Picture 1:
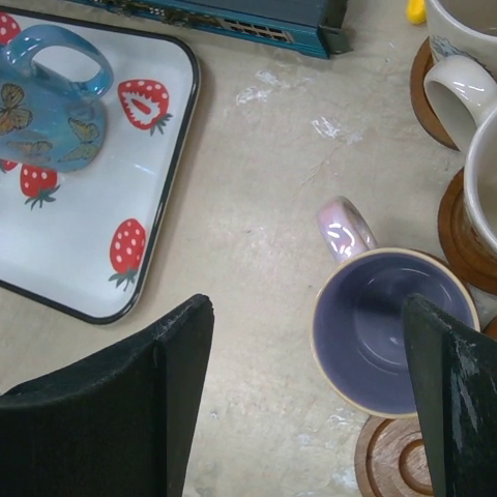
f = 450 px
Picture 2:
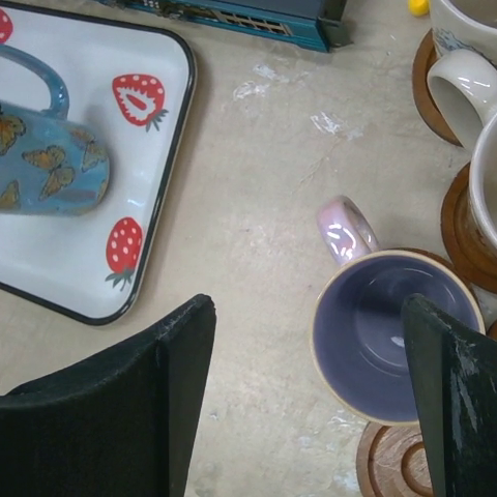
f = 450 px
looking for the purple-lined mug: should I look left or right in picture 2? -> right
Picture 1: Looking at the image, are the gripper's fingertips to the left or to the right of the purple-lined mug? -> left
